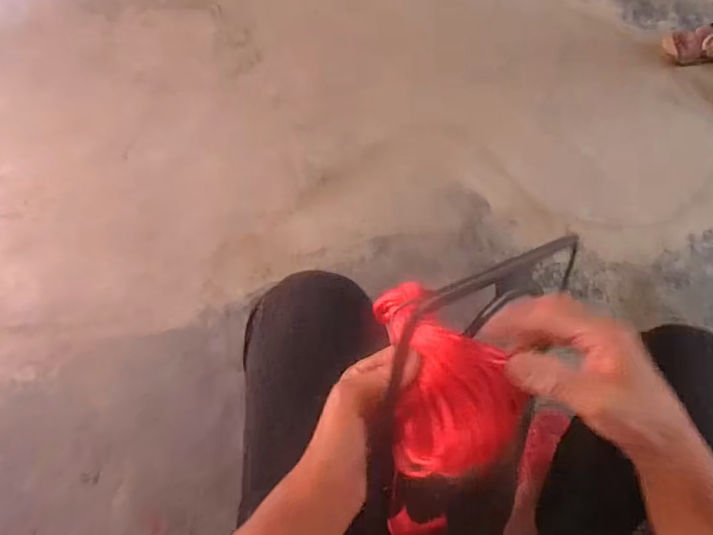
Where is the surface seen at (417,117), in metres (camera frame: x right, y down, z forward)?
(0.149, -0.349, 1.159)

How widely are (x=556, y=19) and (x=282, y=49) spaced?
2.243 feet

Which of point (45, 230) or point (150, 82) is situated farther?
point (150, 82)

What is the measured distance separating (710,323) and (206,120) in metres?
1.180

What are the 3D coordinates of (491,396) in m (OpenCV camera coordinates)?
(0.096, 0.090, 0.340)

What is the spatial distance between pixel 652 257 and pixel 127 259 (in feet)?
3.533

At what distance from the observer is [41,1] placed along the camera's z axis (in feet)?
4.688

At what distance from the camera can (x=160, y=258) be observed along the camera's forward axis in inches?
43.83

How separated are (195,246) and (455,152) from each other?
59.0cm

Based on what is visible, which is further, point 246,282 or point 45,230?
point 45,230

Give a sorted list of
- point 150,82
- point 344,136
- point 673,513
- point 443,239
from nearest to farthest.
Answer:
point 673,513 < point 443,239 < point 344,136 < point 150,82

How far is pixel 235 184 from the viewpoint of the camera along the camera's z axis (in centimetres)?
115.7

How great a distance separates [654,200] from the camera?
949mm

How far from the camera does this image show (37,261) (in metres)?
1.146

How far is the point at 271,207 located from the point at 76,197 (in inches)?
17.28

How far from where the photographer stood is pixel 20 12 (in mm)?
1422

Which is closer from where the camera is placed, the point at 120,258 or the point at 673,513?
the point at 673,513

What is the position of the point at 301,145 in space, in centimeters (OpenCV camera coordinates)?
(-11.5, -27.7, 117.1)

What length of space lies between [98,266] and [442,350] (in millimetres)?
962

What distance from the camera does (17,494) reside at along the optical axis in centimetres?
97.3

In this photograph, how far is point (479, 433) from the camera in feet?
1.099

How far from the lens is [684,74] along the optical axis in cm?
114.3

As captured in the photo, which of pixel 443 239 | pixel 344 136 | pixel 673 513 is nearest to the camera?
pixel 673 513
